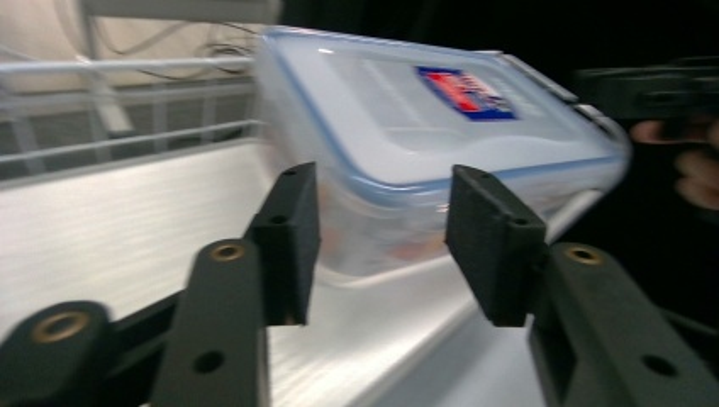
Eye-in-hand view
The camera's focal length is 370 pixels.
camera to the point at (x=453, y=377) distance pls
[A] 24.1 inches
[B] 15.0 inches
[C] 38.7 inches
[B]

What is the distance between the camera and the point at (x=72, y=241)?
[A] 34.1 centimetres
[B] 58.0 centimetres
[A]

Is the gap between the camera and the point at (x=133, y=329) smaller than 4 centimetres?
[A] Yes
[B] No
[B]

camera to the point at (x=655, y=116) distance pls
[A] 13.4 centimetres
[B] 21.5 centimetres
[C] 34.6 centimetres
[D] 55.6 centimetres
[B]

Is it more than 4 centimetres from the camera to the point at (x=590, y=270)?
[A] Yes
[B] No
[A]

